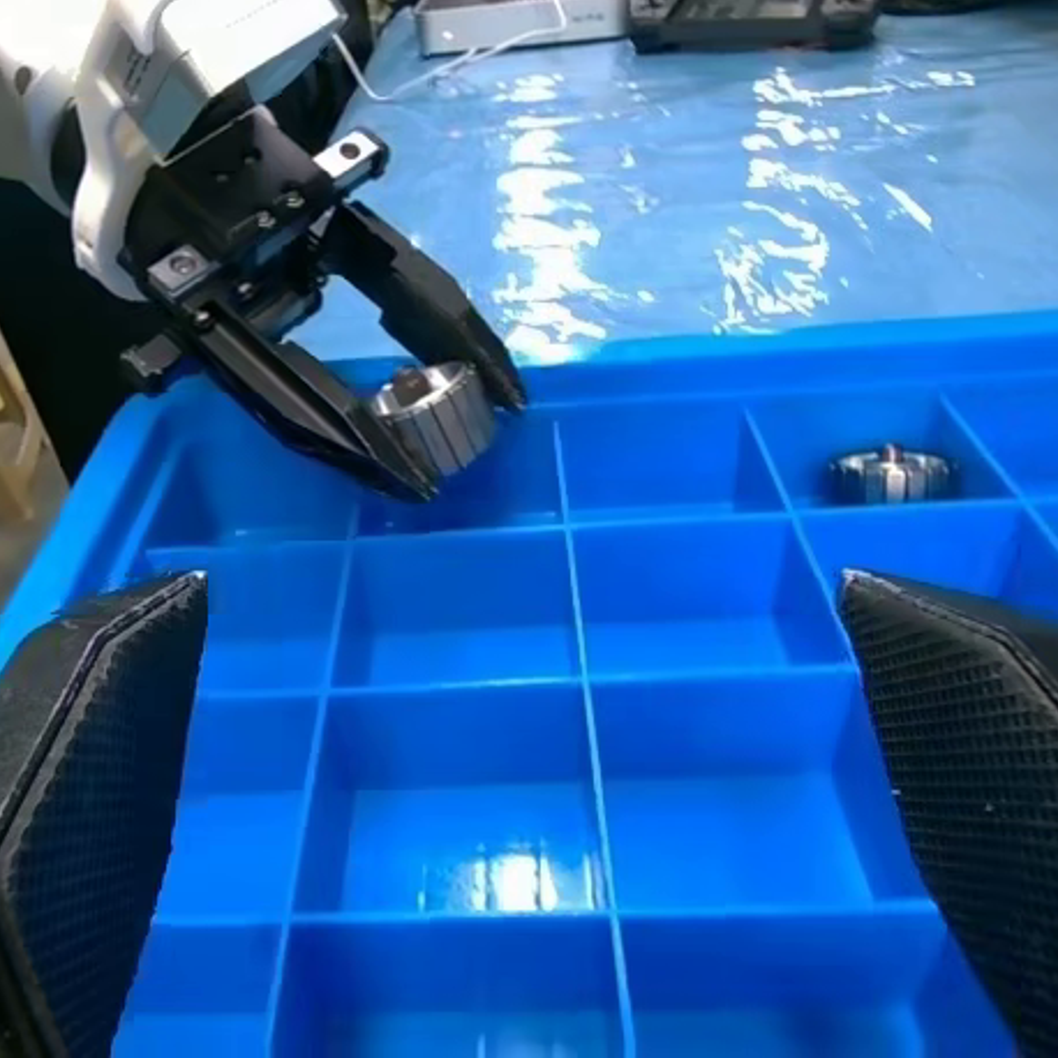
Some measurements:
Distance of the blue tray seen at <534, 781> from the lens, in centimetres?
20.5 cm
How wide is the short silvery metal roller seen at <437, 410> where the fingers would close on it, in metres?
0.030 m
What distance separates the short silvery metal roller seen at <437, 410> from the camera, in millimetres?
225 mm
